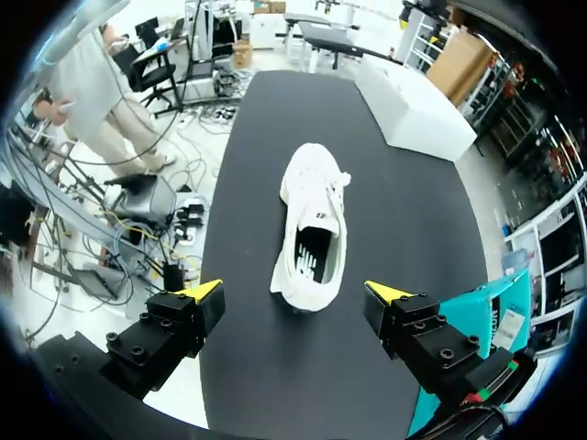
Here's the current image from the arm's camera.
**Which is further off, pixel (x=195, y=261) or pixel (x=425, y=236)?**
pixel (x=195, y=261)

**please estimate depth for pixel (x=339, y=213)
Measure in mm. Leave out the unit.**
237

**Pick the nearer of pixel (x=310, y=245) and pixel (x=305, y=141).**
pixel (x=310, y=245)

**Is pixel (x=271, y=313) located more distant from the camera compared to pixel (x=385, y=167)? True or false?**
False.

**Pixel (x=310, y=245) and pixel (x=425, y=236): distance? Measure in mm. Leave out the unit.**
268

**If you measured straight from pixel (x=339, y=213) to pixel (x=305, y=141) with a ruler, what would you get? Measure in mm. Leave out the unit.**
251

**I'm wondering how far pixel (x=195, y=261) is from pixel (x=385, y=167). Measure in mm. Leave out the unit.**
928

